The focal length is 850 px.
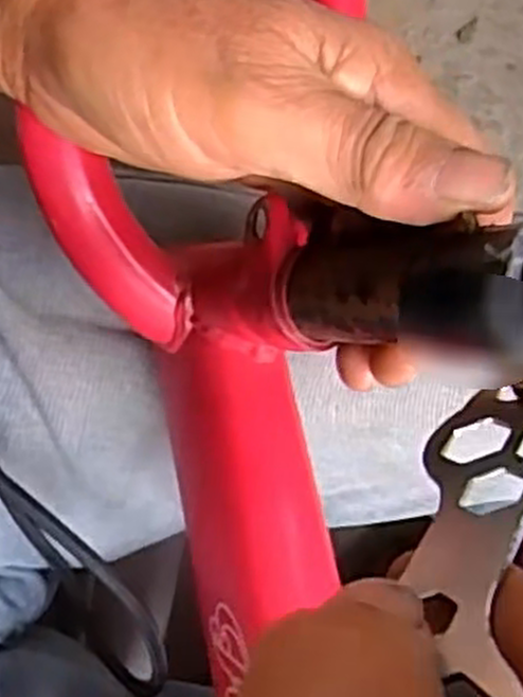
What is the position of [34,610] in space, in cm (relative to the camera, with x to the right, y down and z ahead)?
(-9.7, 11.0, 40.5)

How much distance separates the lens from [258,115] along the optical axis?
0.176 m

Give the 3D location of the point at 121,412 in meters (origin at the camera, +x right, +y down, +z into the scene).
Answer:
(-0.052, 0.022, 0.337)

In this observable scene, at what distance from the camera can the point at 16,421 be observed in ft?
1.119

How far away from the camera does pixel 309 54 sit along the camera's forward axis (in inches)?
7.13

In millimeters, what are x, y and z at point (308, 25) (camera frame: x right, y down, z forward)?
(10, -72, 181)

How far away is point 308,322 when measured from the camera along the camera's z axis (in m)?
0.231

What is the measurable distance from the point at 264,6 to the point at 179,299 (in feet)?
0.403

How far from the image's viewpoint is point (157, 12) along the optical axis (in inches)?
7.01

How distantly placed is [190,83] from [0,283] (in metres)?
0.183

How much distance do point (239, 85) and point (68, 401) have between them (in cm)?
18.8

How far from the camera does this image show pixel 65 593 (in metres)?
0.416

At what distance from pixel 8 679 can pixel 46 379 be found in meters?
0.125

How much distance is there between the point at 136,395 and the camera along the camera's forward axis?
33.3 cm

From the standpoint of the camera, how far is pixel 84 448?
34.5 centimetres

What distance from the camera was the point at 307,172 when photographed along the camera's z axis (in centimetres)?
18.1
